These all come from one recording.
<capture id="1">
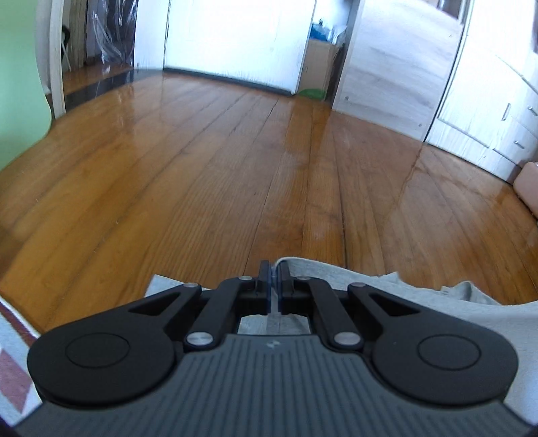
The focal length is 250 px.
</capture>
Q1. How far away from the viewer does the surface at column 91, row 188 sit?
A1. about 353 millimetres

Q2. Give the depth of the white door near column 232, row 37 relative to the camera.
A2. about 830 millimetres

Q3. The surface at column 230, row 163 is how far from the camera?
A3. about 472 millimetres

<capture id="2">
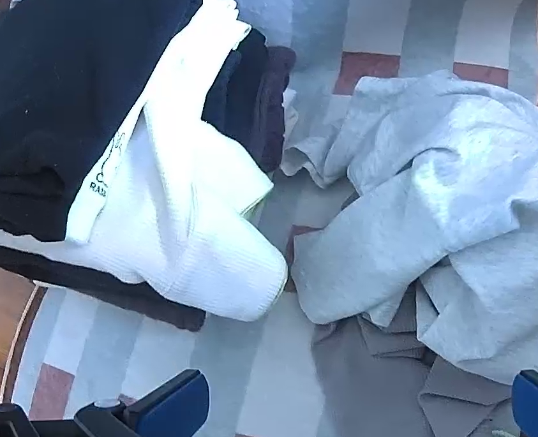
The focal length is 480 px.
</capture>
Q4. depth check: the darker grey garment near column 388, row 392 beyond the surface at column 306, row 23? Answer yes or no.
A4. no

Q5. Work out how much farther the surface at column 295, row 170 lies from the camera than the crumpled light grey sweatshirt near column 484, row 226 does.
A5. about 228 millimetres

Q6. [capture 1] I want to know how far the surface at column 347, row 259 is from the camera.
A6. about 341 millimetres

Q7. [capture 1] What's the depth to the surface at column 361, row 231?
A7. about 389 millimetres

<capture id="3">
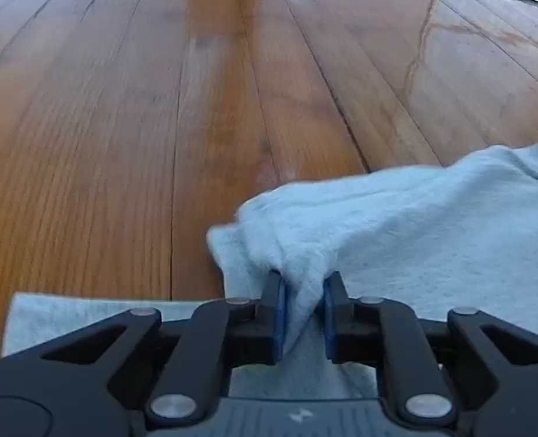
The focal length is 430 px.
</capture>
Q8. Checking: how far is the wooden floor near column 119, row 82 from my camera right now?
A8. about 332 millimetres

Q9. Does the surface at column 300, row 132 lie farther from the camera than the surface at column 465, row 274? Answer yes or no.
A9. yes

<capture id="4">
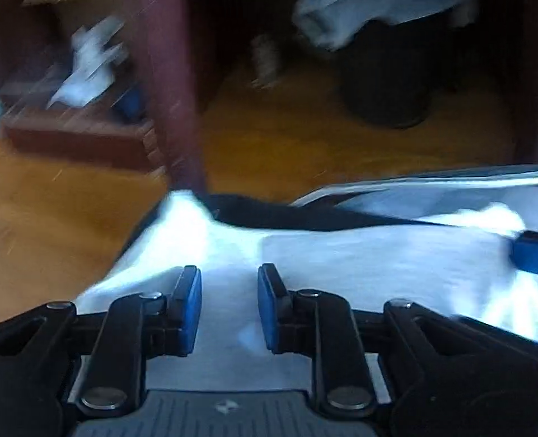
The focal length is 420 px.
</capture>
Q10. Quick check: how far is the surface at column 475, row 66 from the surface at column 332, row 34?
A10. about 424 millimetres

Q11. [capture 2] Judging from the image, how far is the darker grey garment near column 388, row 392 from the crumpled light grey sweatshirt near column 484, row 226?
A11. about 176 millimetres

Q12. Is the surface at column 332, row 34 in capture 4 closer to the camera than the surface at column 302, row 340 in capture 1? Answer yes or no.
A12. no

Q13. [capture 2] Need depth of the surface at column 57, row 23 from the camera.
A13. about 326 millimetres

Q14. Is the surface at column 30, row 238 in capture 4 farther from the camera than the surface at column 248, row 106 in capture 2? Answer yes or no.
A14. yes

